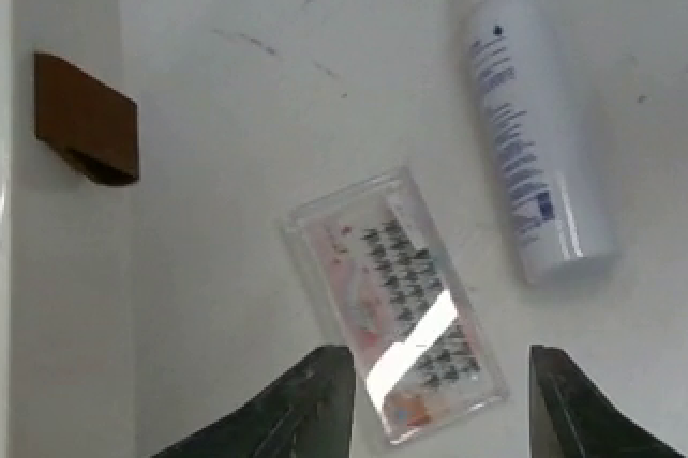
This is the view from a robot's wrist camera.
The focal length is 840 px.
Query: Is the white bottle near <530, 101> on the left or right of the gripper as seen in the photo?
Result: right
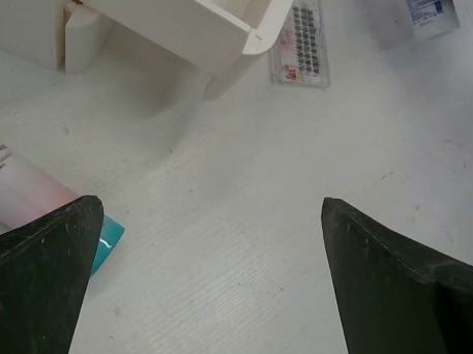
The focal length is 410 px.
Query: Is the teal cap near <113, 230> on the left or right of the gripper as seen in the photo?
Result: left
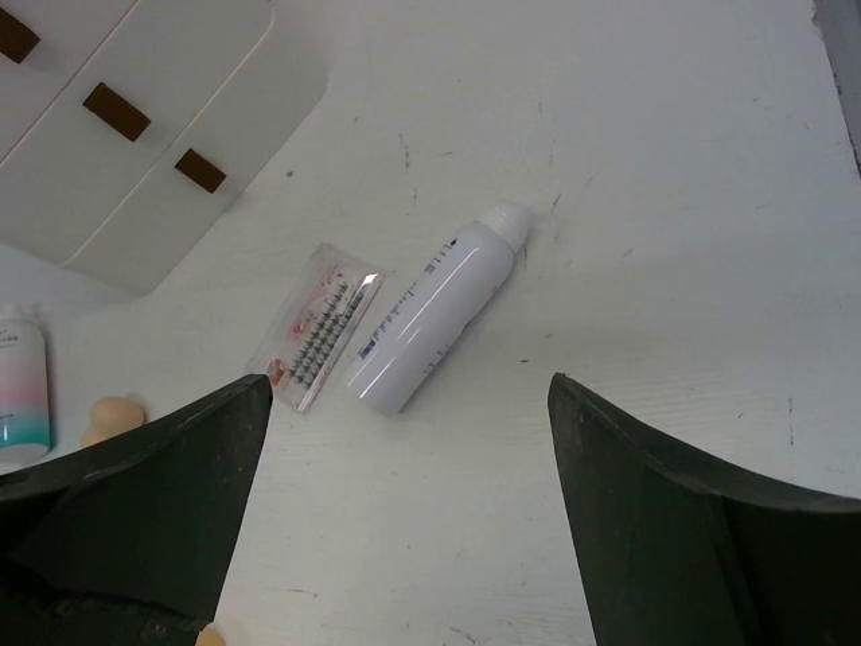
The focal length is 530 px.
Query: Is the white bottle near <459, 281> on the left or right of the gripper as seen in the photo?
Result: right
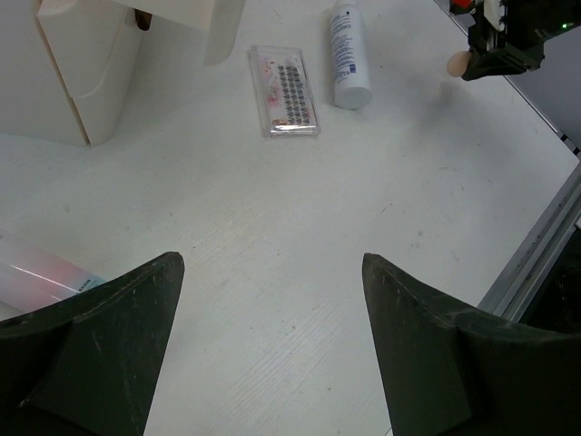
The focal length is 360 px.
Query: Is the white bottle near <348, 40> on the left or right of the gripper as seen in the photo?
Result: right
